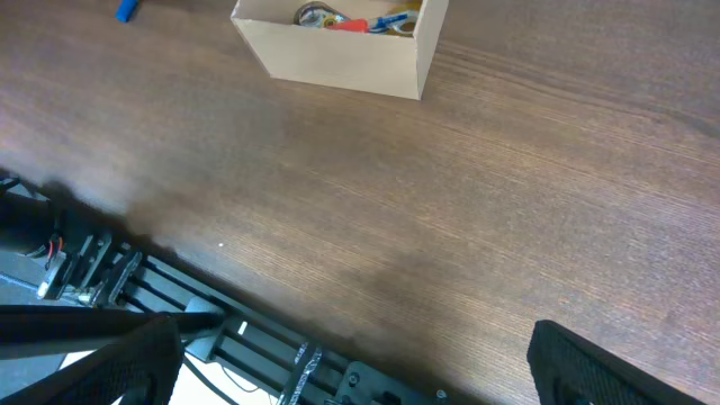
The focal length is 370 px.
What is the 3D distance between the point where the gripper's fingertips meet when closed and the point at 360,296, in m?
0.272

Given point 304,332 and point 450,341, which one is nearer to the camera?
point 450,341

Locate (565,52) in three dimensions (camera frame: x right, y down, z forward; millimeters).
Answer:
(224, -160, 389)

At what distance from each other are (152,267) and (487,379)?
0.357m

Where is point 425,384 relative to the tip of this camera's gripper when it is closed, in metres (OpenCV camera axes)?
(0.062, 0.129, 0.231)

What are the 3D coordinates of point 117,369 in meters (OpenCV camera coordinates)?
(-0.046, 0.033, 0.070)

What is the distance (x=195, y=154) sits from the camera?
45.2cm

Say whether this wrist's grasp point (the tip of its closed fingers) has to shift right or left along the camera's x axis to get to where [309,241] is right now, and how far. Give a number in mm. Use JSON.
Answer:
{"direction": "left", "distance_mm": 49}

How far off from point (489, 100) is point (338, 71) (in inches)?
6.57

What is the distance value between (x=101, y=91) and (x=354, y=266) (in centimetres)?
45.2

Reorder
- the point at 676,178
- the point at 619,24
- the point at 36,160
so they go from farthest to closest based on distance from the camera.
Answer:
the point at 36,160
the point at 619,24
the point at 676,178

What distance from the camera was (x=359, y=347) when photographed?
0.347 meters

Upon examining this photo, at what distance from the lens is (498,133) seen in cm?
37.9

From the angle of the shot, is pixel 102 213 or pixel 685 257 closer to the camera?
pixel 685 257

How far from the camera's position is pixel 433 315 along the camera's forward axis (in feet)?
1.119

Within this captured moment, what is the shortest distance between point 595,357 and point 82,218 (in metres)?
0.513

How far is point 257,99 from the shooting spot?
0.456 metres

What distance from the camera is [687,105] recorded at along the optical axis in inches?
13.67

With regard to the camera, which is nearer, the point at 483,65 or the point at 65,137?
the point at 483,65

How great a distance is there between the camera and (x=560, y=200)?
34.6cm

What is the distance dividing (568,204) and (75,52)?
70.6 centimetres

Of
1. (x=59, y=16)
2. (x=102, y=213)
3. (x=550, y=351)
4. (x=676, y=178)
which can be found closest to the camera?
(x=550, y=351)

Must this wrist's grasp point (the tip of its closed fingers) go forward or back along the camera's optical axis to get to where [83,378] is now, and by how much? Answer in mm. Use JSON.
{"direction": "back", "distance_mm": 32}

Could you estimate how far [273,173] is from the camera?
420mm

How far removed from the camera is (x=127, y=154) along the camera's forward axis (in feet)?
1.556

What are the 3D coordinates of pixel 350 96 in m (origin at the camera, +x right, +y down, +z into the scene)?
(-0.007, -0.123, 0.429)

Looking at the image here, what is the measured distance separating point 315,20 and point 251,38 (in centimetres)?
11.4
